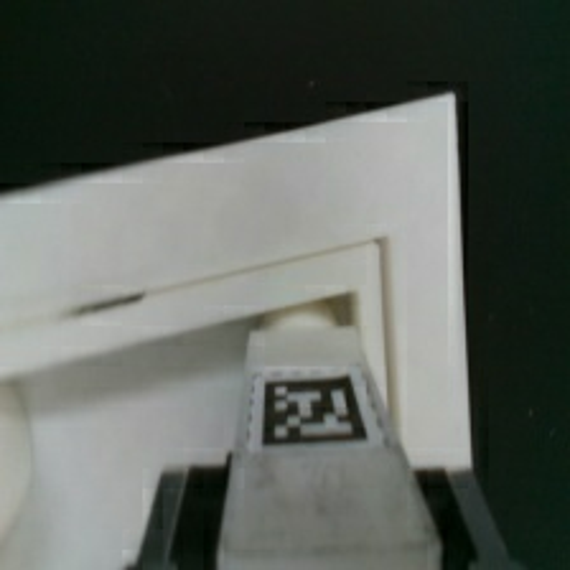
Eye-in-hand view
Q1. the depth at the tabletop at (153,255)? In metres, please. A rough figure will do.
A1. 0.12 metres

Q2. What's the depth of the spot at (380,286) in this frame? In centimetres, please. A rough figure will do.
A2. 12 centimetres

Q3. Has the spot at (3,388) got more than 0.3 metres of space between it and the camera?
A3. No

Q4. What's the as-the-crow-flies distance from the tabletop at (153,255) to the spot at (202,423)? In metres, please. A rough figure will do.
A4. 0.05 metres

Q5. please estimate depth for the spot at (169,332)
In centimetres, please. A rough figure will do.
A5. 12 centimetres

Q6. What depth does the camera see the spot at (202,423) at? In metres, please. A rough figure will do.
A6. 0.15 metres

